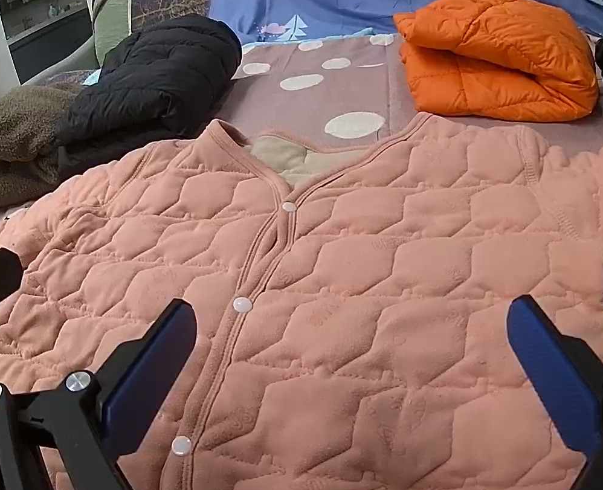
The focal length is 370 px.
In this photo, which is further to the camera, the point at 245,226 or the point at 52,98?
the point at 52,98

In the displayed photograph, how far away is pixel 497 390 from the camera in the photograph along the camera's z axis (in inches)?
6.16

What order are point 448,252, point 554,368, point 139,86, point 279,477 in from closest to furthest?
point 554,368 → point 279,477 → point 448,252 → point 139,86

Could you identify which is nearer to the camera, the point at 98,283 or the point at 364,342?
the point at 364,342

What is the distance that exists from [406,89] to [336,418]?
40.8cm

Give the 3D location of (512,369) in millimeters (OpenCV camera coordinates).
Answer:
(103, 67, 159)

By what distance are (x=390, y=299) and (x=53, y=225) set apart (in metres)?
0.32

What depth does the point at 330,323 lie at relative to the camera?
0.668ft

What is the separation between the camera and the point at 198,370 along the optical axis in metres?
0.20

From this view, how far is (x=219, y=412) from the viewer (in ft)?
0.57

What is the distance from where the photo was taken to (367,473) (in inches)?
5.75

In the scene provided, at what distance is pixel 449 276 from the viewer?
208mm

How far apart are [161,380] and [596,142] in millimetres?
409

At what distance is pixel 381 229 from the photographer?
0.840 feet

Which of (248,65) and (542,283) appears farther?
(248,65)

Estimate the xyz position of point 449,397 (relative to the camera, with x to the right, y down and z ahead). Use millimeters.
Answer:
(69, 77, 162)

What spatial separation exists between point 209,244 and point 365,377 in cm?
15.7

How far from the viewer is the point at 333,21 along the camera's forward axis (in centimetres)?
97.2

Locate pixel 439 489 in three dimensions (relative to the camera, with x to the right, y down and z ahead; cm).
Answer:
(5.6, 11.4, 13.4)

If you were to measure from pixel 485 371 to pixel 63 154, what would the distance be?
54.0 cm

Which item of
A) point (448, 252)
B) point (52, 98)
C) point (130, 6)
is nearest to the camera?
point (448, 252)

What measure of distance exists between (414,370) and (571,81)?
33.8 centimetres

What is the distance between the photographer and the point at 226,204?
0.31m
